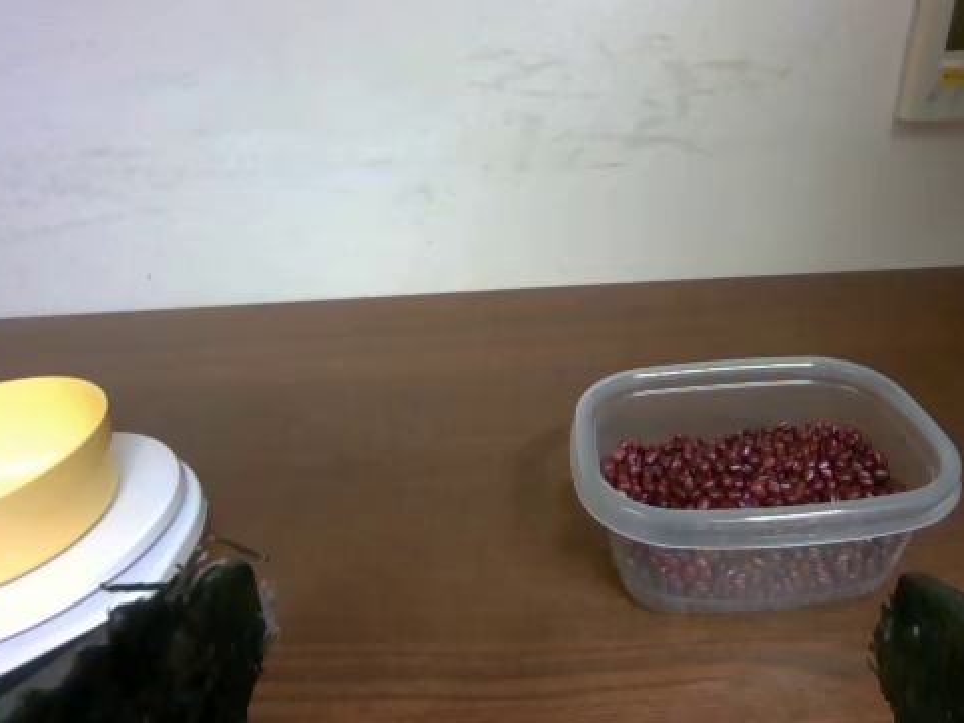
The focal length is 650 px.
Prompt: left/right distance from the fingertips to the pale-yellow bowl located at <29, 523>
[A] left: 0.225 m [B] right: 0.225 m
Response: [A]

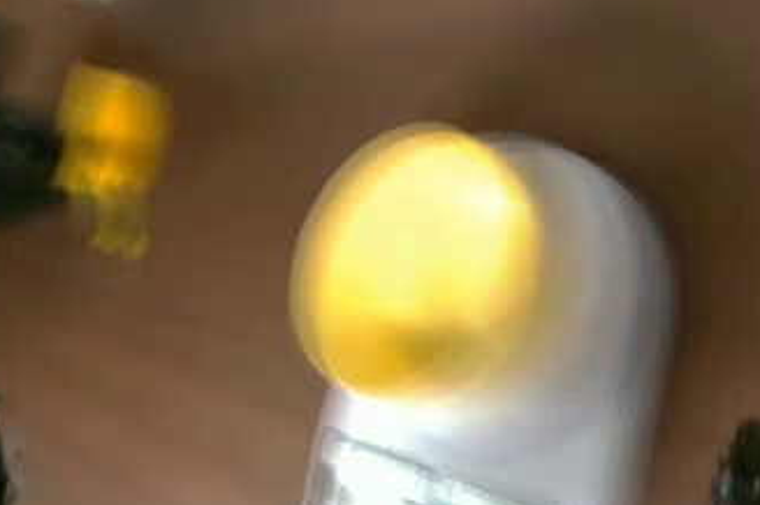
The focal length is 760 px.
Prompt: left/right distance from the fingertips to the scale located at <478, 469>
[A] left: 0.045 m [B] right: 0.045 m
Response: [B]

